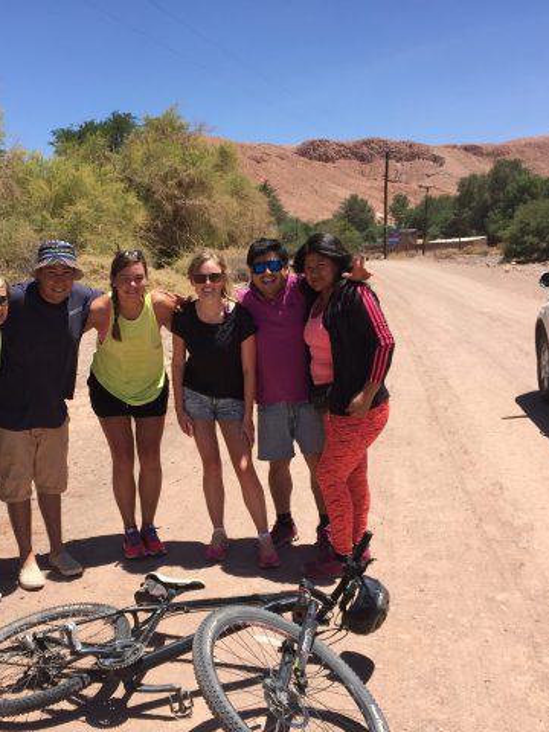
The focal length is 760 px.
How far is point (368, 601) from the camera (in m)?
3.12
